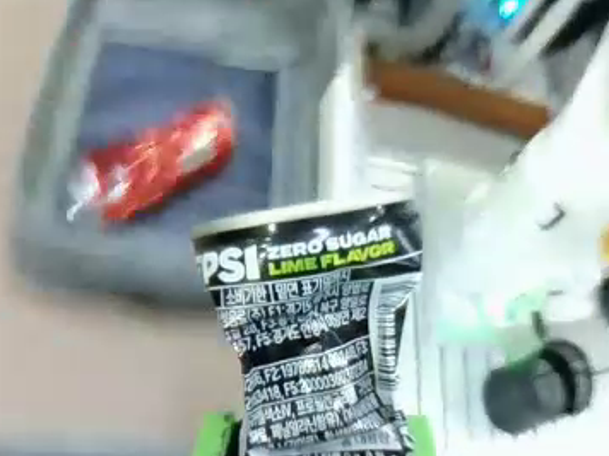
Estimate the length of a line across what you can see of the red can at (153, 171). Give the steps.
Physical span: about 5.5 cm
Opposite edges: (136, 134), (166, 200)
Span in pixels = sqrt((166 - 136)^2 + (200 - 134)^2) = 72 px
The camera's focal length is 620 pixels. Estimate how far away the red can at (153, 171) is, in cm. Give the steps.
Distance = focal length * physical span / span in pixels = 620 * 5.5 / 72 = 47.4 cm
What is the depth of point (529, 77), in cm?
187.8
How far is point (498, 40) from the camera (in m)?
1.913
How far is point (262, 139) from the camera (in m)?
0.527
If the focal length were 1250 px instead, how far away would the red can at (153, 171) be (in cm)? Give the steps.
Distance = focal length * physical span / span in pixels = 1250 * 5.5 / 72 = 95.5 cm
